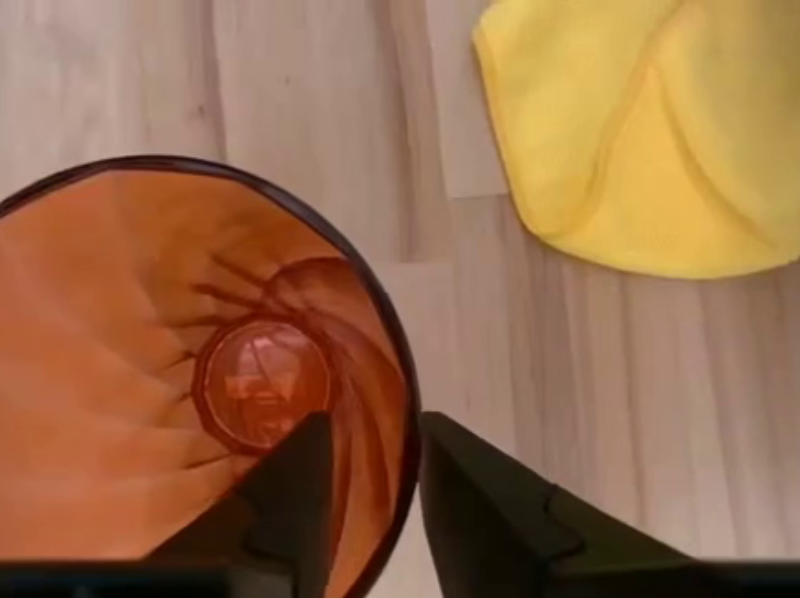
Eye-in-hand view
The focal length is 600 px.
Please state the horizontal and vertical adjustment that aligns the gripper's axis with the yellow cloth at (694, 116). Tell me briefly. Answer: Roughly 13.7 cm right and 5.4 cm up.
